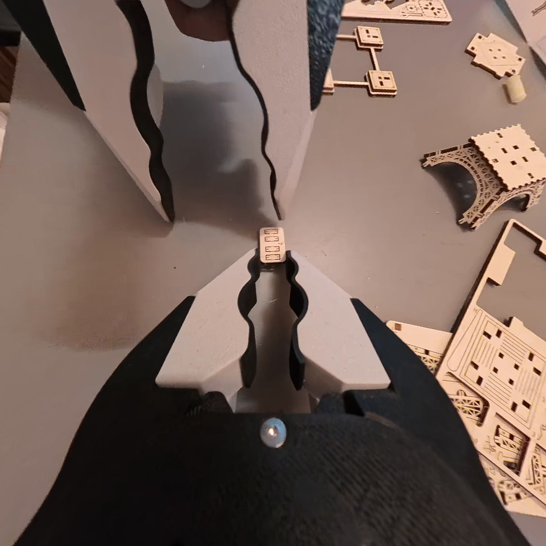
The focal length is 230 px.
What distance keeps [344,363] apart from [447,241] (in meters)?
0.16

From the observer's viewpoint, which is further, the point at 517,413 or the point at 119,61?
the point at 517,413

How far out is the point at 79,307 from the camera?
135 millimetres

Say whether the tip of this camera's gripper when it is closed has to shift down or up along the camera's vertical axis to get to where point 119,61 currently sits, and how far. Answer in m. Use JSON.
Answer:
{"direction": "up", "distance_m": 0.060}

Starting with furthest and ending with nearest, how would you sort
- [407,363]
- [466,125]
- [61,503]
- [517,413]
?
1. [466,125]
2. [517,413]
3. [407,363]
4. [61,503]

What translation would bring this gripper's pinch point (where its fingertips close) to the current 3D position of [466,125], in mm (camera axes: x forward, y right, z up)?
(56, 176, 119)

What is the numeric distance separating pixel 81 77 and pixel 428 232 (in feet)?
0.70

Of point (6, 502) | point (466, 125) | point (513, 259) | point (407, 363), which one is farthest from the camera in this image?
point (466, 125)

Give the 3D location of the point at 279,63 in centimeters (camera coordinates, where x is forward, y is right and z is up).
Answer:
(8.3, 0.3, 7.6)

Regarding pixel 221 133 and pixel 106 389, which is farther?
pixel 221 133

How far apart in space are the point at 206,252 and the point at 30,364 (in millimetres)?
111

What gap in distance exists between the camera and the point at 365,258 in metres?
0.16

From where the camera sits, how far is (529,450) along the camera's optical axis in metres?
0.13

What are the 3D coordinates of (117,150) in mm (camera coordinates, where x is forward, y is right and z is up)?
(104, -70, 56)

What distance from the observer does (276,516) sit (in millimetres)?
39

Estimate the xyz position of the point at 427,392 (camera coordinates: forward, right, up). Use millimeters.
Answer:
(61, 41, -32)

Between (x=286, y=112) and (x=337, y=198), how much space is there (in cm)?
9.0

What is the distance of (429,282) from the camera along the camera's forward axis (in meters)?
0.16

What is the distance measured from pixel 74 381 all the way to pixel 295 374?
127 mm

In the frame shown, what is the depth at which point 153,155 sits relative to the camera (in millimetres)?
109

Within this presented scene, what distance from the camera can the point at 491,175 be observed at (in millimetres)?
160

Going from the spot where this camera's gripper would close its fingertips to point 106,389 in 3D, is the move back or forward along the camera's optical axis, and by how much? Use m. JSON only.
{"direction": "back", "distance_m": 0.091}

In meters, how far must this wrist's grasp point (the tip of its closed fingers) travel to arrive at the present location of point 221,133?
0.11

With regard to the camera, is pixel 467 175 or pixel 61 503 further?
pixel 467 175

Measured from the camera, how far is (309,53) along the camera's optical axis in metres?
0.08

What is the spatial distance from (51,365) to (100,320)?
0.03 metres

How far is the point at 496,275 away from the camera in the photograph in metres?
0.16
